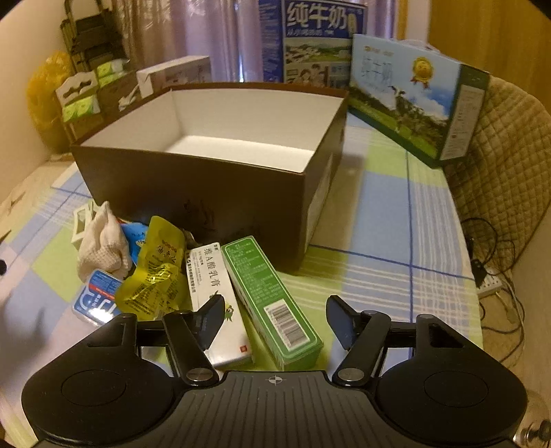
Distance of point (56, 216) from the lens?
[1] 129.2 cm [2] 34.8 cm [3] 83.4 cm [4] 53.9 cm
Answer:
2
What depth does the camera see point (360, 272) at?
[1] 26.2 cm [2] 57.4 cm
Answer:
1
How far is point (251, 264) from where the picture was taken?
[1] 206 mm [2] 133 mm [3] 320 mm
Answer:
1
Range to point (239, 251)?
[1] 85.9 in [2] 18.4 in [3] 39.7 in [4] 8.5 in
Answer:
4
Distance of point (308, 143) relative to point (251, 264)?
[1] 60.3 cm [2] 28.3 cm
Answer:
2
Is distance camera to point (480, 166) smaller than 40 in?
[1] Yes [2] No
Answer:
1
